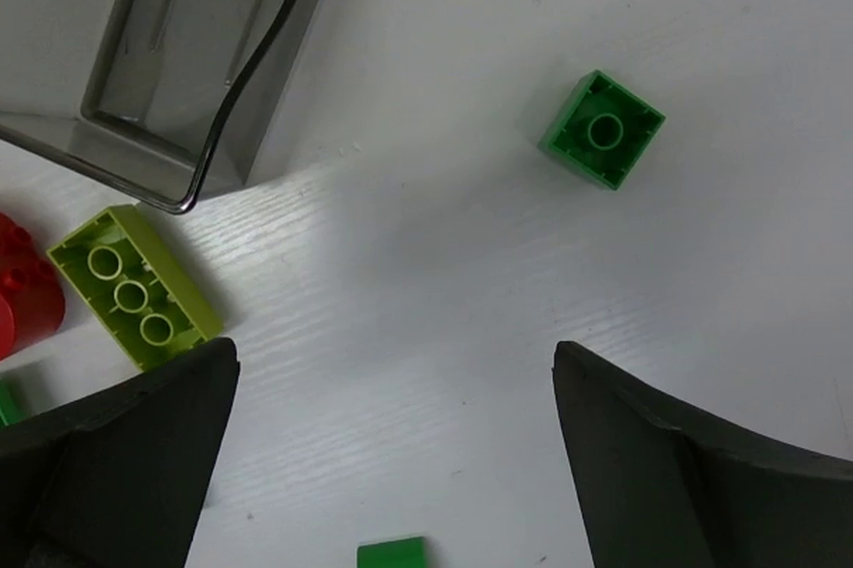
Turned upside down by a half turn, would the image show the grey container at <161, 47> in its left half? No
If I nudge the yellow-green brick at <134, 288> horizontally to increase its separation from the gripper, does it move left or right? Left
